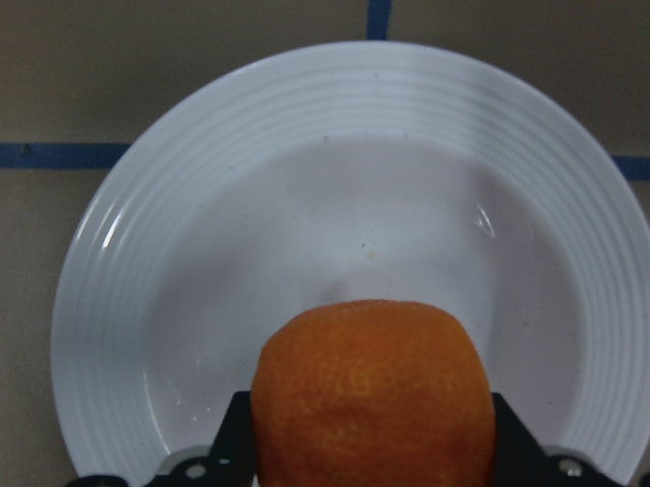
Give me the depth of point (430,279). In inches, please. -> about 8.0 inches
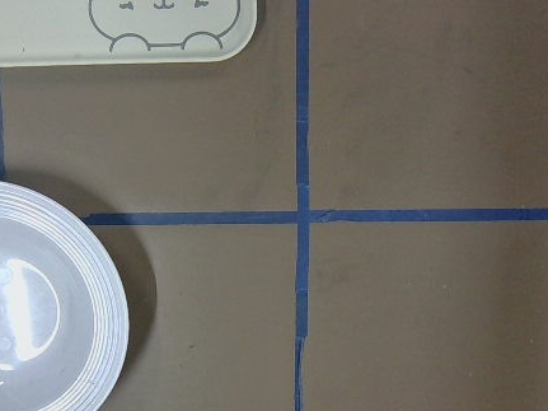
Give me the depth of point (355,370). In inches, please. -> about 19.6 inches
